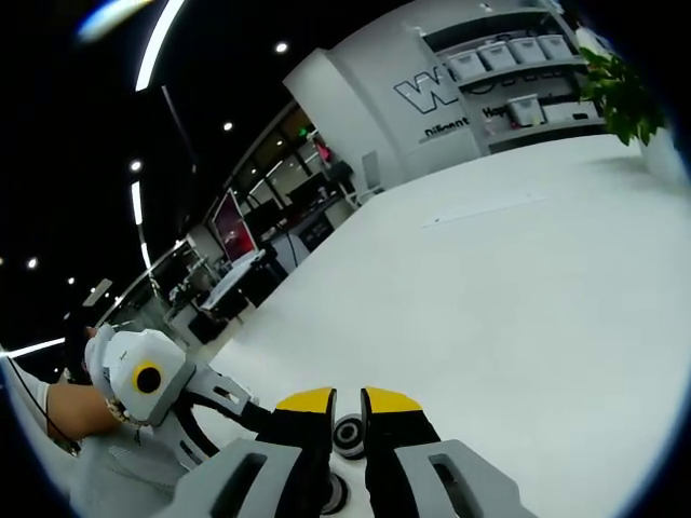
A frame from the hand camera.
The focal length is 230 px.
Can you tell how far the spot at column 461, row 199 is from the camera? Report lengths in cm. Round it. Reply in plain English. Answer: It's roughly 51 cm from the lens.
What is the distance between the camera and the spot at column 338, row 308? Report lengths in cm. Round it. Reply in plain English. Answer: 39 cm.
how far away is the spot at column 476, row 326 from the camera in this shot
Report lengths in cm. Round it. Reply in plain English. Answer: The camera is 21 cm from the spot at column 476, row 326.
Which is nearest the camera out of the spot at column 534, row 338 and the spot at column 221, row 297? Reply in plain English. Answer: That's the spot at column 534, row 338.
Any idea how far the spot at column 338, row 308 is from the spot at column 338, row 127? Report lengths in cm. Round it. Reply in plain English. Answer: The distance is about 241 cm.
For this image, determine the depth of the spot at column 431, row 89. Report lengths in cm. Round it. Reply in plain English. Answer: That's 161 cm.
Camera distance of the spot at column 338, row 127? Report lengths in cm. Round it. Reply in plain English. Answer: The camera is 212 cm from the spot at column 338, row 127.
